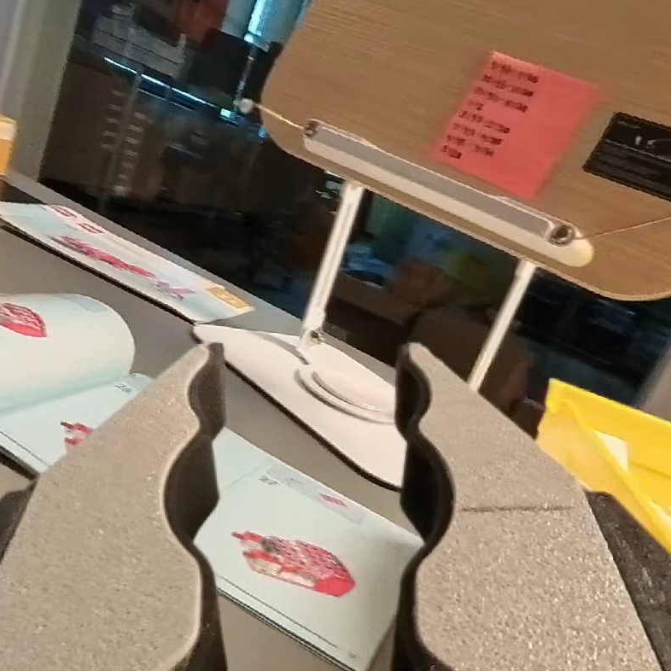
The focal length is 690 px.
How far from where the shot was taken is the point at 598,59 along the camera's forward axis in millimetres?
450

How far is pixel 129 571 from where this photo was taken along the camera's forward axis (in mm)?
78

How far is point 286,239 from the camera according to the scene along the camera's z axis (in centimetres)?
466.1

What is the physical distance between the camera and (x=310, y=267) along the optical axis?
4.65 meters

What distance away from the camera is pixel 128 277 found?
0.57 m

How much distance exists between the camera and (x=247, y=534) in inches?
11.27
